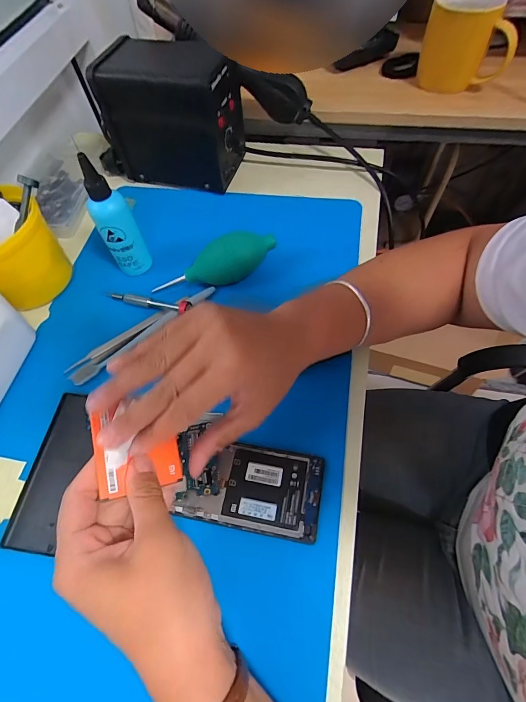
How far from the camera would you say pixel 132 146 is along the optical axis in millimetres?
466

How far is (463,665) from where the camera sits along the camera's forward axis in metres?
0.362

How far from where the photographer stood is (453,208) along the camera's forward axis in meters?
1.177

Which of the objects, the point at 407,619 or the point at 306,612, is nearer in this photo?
the point at 306,612

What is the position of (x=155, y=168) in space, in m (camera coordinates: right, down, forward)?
(-0.148, -0.249, 0.488)

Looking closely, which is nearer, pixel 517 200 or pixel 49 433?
pixel 49 433

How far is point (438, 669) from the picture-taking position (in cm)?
36.7

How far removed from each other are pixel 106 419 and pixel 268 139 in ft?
1.670

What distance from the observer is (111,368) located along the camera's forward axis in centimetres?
24.4

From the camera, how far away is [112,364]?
247 millimetres

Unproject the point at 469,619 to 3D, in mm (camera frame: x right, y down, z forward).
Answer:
(224, 293, 382)

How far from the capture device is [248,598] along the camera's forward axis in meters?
0.263

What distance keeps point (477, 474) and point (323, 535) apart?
267 mm

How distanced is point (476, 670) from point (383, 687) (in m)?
0.106

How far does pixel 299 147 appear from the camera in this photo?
0.531 meters

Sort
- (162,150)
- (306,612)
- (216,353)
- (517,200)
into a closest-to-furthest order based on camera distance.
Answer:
(216,353) < (306,612) < (162,150) < (517,200)

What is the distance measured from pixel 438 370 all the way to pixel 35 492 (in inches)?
39.96

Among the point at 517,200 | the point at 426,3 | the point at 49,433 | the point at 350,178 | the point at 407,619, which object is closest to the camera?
the point at 49,433

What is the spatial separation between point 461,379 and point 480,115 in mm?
376

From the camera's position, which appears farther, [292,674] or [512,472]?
[512,472]

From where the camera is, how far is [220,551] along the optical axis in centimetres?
28.0

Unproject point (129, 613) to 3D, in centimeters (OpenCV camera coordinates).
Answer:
(-6.9, 13.5, 17.9)

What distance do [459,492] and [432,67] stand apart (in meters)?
0.571
